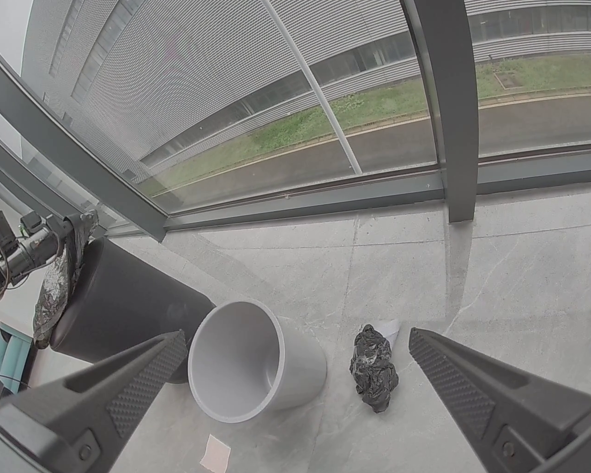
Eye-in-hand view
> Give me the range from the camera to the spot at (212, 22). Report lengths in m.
approximately 0.383 m
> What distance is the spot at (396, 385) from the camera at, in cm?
approximately 41.5 cm
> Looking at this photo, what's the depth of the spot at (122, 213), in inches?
approximately 44.3 in
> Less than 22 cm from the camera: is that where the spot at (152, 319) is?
no
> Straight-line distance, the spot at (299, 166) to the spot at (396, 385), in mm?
approximately 639 mm
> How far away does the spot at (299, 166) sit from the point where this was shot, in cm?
approximately 74.1 cm
